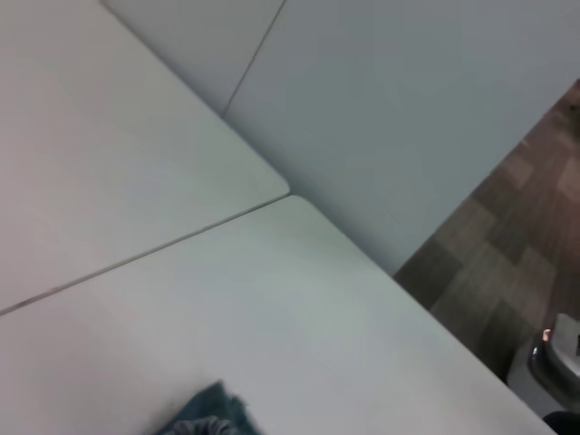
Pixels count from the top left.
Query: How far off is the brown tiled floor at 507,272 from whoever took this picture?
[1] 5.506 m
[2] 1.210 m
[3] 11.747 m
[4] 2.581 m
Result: [4]
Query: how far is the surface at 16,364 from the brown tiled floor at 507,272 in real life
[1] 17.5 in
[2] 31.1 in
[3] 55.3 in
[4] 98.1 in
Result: [4]
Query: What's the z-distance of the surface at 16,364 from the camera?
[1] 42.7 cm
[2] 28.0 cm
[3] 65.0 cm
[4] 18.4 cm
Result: [1]
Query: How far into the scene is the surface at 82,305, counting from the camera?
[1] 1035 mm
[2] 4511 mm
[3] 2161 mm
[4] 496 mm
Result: [4]
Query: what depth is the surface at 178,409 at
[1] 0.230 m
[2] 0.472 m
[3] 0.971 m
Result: [2]
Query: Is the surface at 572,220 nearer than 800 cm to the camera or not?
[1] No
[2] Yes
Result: [2]
